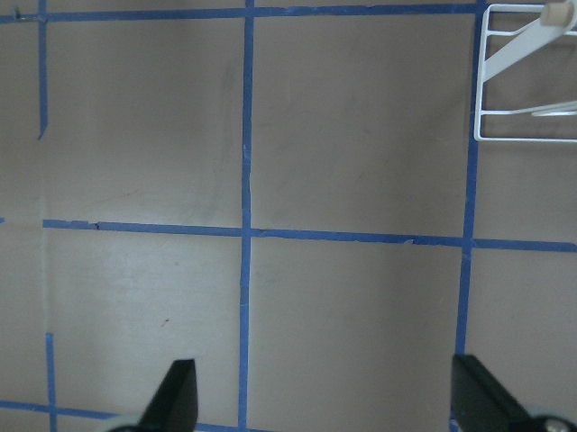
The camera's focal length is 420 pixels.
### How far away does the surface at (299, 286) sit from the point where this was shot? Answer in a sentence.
In this image, the depth of the surface at (299, 286) is roughly 47.0 cm.

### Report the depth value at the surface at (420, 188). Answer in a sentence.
The surface at (420, 188) has a depth from the camera of 44.2 cm.

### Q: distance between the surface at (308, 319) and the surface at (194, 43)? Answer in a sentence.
In the real scene, the surface at (308, 319) and the surface at (194, 43) are separated by 33.0 cm, point to point.

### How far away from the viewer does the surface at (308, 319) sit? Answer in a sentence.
The depth of the surface at (308, 319) is 47.2 cm.

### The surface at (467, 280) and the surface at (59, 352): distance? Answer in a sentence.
The surface at (467, 280) and the surface at (59, 352) are 49.0 cm apart.

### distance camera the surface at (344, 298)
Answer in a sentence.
By my estimate, the surface at (344, 298) is 46.4 cm from the camera.

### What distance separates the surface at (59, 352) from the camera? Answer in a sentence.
The distance from the camera to the surface at (59, 352) is 51.7 cm.

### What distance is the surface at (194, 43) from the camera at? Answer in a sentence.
In camera coordinates, the surface at (194, 43) has a depth of 45.7 cm.

